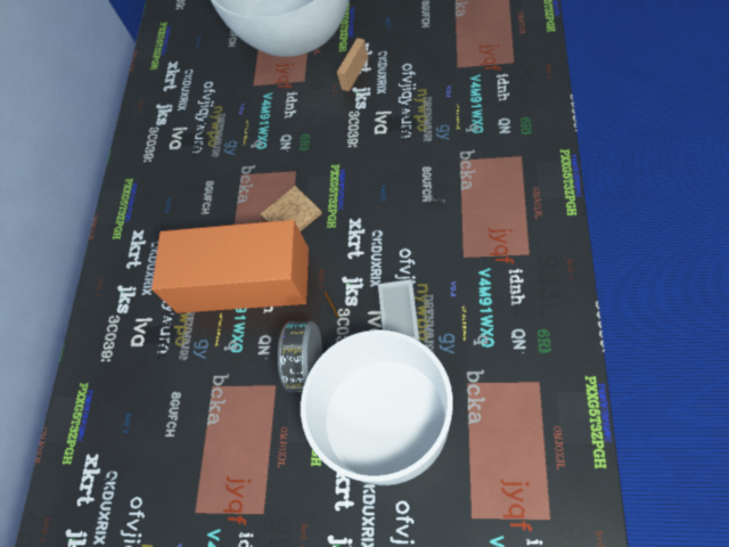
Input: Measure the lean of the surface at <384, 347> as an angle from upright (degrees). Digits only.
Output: 6
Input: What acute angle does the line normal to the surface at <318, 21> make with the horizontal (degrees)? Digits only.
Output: 9
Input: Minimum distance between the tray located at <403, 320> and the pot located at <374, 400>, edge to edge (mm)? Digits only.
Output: 13
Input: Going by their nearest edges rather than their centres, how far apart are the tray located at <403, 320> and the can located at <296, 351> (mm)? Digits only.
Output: 78
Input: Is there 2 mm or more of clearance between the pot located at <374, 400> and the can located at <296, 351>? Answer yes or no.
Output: yes
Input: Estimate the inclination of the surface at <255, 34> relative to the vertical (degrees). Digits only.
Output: 9
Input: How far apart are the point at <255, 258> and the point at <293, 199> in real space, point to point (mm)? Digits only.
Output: 148
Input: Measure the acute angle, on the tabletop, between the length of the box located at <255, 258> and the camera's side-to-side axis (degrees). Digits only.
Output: 0
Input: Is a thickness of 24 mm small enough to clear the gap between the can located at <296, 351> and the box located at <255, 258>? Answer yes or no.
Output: yes
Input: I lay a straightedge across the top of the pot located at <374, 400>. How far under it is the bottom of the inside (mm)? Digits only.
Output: 76
